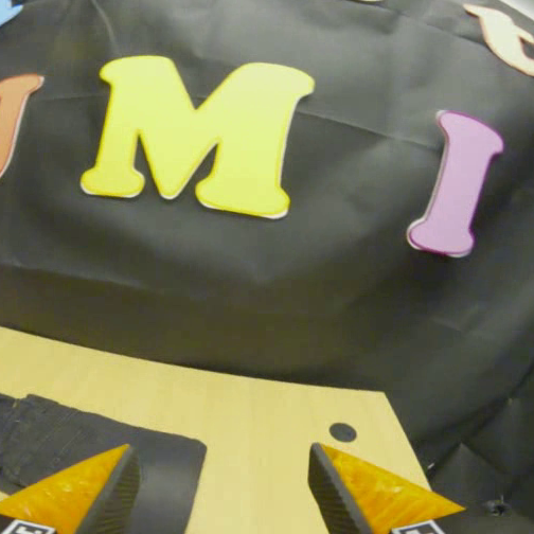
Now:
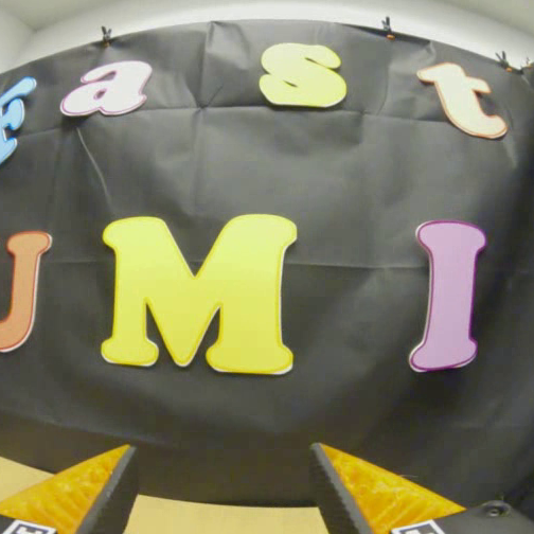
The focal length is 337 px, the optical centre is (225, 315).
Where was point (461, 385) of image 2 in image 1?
[450, 277]
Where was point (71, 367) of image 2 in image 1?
[45, 202]
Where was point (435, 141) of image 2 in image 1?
[470, 56]
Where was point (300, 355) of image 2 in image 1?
[297, 202]
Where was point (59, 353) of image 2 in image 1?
[34, 189]
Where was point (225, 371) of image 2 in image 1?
[214, 208]
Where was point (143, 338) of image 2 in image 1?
[129, 168]
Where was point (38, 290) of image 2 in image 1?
[20, 127]
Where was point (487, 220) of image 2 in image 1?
[508, 134]
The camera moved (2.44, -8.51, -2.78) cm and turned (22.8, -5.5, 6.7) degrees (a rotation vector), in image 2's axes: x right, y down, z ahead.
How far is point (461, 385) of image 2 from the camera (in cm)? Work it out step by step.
Same point in image 1: (450, 277)
Lens distortion: too large to triangulate
Estimated depth ≈ 54.7 cm
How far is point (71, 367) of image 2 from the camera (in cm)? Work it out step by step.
Same point in image 1: (45, 202)
Lens distortion: too large to triangulate
Estimated depth ≈ 60.5 cm
